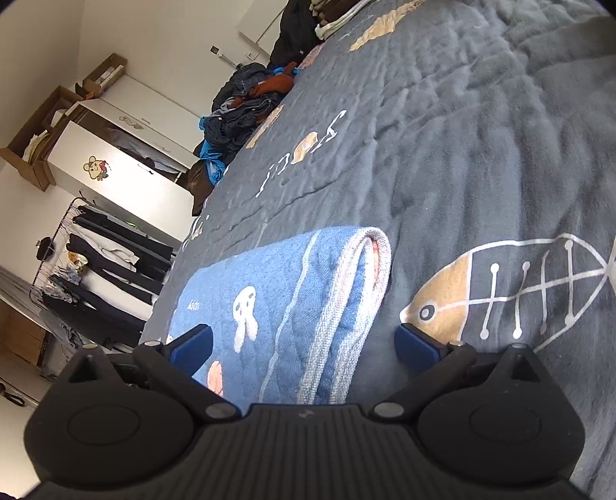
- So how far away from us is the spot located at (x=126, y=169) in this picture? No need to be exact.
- about 194cm
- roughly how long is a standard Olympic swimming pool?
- An Olympic pool is 50 metres long.
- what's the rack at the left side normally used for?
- hanging clothes
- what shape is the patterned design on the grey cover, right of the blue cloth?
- It's shaped like a fish skeleton.
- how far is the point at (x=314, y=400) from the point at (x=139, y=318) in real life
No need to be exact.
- about 264cm
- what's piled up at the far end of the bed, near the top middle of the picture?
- It's a heap of clothes, mostly dark.
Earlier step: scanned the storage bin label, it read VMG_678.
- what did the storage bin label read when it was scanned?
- The label read VMG_678.
